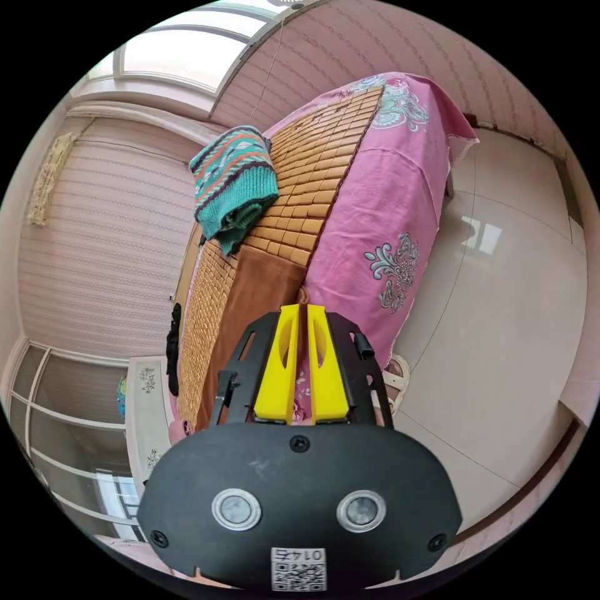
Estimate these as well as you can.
1. Figure out whether point (237, 244) or point (398, 258) is nearer the camera. Answer in a sentence.
Between point (398, 258) and point (237, 244), the lens is nearest to point (398, 258).
2. What is the depth value of point (442, 386) in mm? Tell me briefly.
In camera coordinates, point (442, 386) has a depth of 423 millimeters.
3. please estimate depth for point (304, 200)
(in mm) Tell me briefly.
Along the camera's viewing axis, point (304, 200) is 247 millimeters out.
4. Estimate the camera's range to point (165, 264). (in mm) Answer in a sentence.
The distance from the camera to point (165, 264) comes out to 1423 millimeters.
